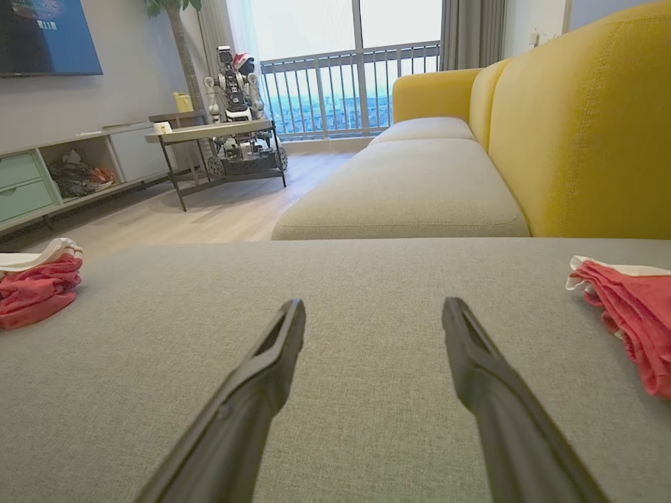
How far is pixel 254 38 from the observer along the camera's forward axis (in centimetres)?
405.9

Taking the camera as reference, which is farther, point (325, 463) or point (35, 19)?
point (35, 19)

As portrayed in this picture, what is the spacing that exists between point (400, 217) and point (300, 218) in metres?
0.226

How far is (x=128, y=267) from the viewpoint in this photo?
0.543m

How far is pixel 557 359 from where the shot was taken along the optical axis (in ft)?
0.804

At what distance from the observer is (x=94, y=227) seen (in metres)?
2.244

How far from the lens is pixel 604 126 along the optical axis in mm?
504

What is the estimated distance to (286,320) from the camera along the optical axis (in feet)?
0.318

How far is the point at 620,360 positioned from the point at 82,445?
1.341ft

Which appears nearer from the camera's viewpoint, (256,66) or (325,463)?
(325,463)

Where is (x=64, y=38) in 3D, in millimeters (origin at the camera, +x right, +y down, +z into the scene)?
(-1792, -1410, 2474)

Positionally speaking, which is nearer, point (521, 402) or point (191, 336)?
point (521, 402)

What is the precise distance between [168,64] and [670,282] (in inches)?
160.38

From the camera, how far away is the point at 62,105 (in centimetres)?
253.3

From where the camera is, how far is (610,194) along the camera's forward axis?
0.533m

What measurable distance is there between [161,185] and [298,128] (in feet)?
5.863

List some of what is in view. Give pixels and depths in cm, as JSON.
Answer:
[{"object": "wall screen", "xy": [5, 35], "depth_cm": 212.9}]

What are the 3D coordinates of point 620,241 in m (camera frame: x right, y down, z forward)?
(0.389, -0.015, 0.434)
